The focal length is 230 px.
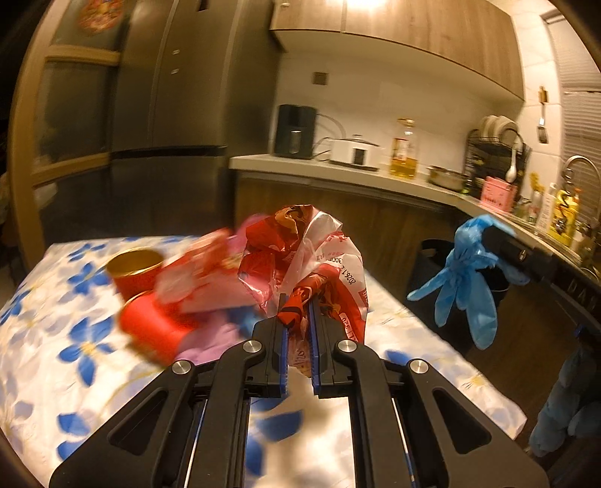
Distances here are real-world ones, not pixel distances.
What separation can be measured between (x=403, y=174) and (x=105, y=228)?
1751 mm

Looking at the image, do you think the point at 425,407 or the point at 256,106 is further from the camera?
the point at 256,106

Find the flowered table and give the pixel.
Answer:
[56, 338]

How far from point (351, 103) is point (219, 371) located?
1.51 m

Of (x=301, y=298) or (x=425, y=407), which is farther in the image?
(x=301, y=298)

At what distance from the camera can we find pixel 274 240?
0.14 metres

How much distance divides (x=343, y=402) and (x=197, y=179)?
2.927 feet

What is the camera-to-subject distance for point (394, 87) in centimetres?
112.3

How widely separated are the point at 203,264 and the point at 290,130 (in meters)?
1.09

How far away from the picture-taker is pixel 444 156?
123.0 centimetres

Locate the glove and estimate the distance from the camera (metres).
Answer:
(462, 285), 0.160 metres

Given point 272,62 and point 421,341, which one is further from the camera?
point 272,62

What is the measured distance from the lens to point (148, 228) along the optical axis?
3.158ft

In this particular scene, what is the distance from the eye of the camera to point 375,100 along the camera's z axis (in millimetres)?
1181

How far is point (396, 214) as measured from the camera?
906mm

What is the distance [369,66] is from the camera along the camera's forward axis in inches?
43.00

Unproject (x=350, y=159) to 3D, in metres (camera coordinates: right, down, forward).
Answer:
(0.252, -0.419, 1.055)

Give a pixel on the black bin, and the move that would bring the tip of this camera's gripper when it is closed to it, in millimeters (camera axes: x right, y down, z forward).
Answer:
(428, 270), offset (229, 10, 231)

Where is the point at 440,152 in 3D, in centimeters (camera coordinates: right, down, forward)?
(92.8, -61.0, 122.8)

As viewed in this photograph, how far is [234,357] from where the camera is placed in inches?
2.85
